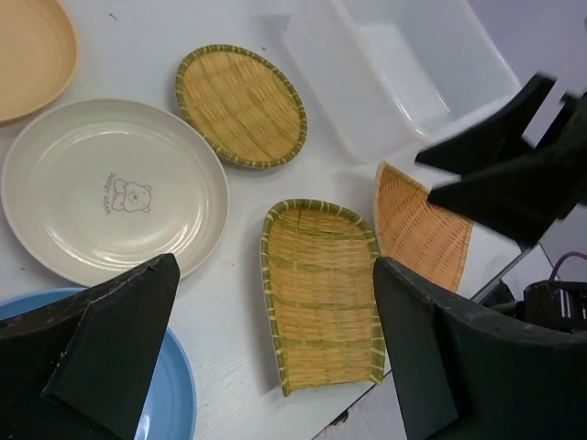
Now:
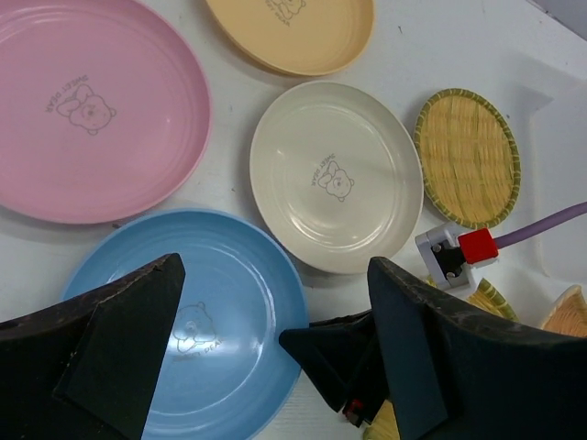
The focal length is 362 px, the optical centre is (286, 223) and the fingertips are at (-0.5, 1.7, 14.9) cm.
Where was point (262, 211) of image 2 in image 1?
[60, 270]
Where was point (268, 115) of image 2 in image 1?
[8, 174]
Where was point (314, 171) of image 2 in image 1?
[102, 200]
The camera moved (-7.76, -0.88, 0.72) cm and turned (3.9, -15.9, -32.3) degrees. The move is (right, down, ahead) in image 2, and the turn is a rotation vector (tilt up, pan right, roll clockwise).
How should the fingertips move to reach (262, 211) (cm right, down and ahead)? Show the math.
Same point in image 1: (60, 270)
Lens distortion: small
Without the rotation = (60, 270) rotated by (-3.9, 15.9, 32.3) degrees = (180, 199)
Disparity in x = 180 - 262 = -82 px
Pixels from centre = 180 - 286 = -106 px
Depth = (focal length · move right - pixels from centre · move ahead) / disparity = (362 · (-7.76) - (-106) · 0.72) / (-82) = (-2809.12 - (-76.32)) / (-82) = -2732.8 / (-82) = 33.3 cm
Right of the camera = (x - centre x) · depth / focal length = (262 - 286) · 33.3 / 362 = -2.2 cm
Down from the camera = (y - centre y) · depth / focal length = (211 - 223) · 33.3 / 362 = -1.1 cm
Offset = (right, down, depth) - fingertips = (-2.2, -1.1, 33.3) - (-0.5, 1.7, 14.9) = (-1.7, -2.8, 18.4) cm
Between the fingers? no
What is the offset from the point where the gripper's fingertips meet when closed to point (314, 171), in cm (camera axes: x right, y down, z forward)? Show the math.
Same point in image 1: (102, 200)
Lens distortion: small
Without the rotation = (102, 200) rotated by (-3.9, 15.9, 32.3) degrees = (241, 165)
Disparity in x = 241 - 314 = -73 px
Pixels from centre = 241 - 286 = -45 px
Depth = (focal length · move right - pixels from centre · move ahead) / disparity = (362 · (-7.76) - (-45) · 0.72) / (-73) = (-2809.12 - (-32.4)) / (-73) = -2776.72 / (-73) = 38.0 cm
Right of the camera = (x - centre x) · depth / focal length = (314 - 286) · 38.0 / 362 = 2.9 cm
Down from the camera = (y - centre y) · depth / focal length = (171 - 223) · 38.0 / 362 = -5.5 cm
Offset = (right, down, depth) - fingertips = (2.9, -5.5, 38.0) - (-0.5, 1.7, 14.9) = (3.4, -7.2, 23.1) cm
Between the fingers? no
